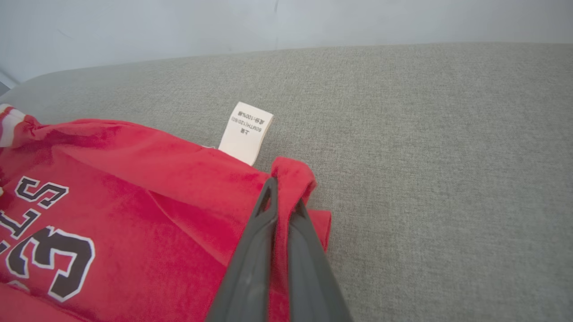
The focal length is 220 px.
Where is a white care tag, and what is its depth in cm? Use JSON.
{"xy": [248, 131], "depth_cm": 12.5}
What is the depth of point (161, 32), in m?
0.457
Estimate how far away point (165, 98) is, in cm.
24.8
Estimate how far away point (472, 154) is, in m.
0.138
